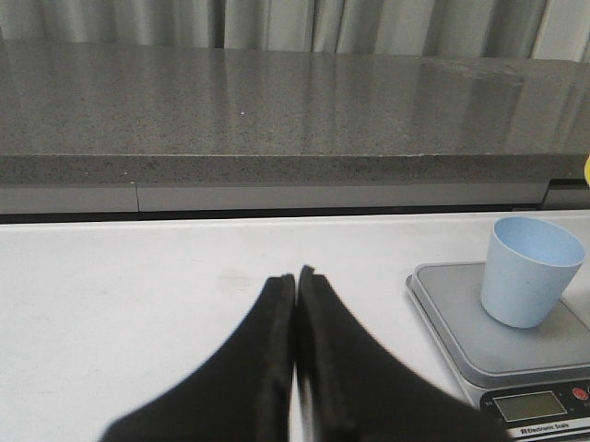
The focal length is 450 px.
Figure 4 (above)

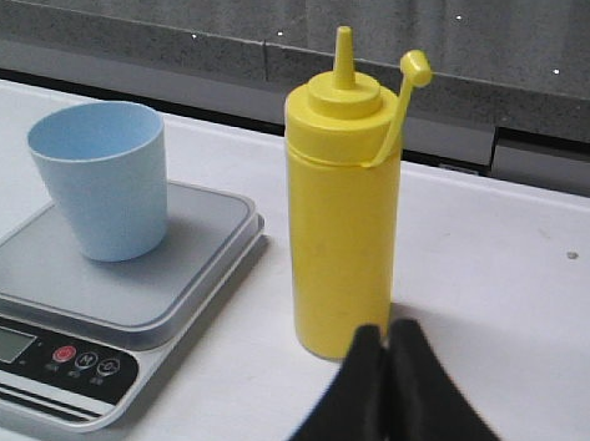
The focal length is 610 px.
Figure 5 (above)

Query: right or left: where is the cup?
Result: left
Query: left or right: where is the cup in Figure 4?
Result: right
